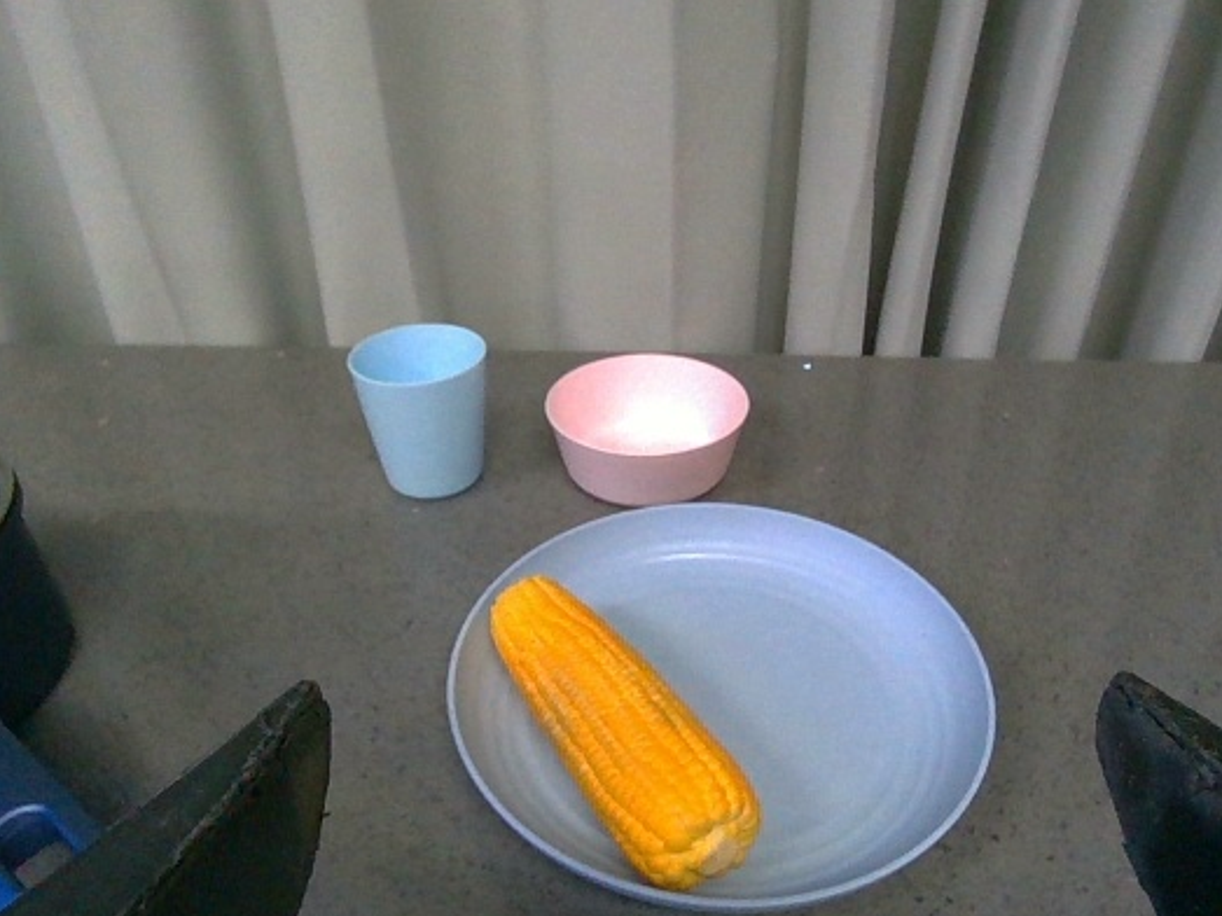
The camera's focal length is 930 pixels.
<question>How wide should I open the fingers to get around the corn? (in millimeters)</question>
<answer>The real-world width of the corn is close to 47 millimetres.</answer>
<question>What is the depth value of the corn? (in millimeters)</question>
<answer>The camera is separated from the corn by 315 millimetres.</answer>
